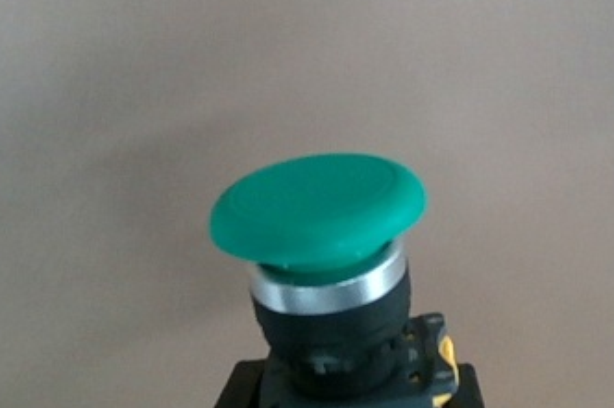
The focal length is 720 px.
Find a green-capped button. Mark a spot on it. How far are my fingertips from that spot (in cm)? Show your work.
Where the fingertips would meet: pixel (354, 397), depth ≈ 16.4 cm
Green-capped button: pixel (317, 216), depth ≈ 12.7 cm
Ahead = object depth - fingertip depth = 12.7 - 16.4 = -3.7 cm
Right of the fingertips ≈ -0.4 cm
Down from the fingertips ≈ -4.6 cm
Straight-line distance = √(ahead² + right² + down²) = √((-3.7)² + (-0.4)² + (-4.6)²) = 5.9 cm
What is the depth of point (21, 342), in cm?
30.5
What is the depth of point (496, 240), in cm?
31.6
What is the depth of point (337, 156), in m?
0.15
